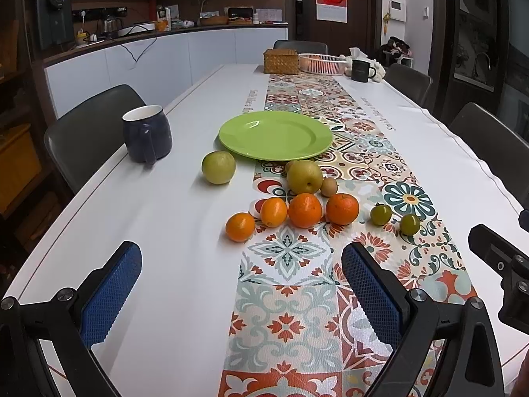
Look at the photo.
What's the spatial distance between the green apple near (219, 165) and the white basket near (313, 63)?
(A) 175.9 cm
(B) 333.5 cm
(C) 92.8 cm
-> C
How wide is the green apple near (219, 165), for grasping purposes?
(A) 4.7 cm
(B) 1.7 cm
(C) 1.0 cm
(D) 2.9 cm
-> A
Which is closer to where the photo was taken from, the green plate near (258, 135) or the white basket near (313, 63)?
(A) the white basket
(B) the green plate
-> B
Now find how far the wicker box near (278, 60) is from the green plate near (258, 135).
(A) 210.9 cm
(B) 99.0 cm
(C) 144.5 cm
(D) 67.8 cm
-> D
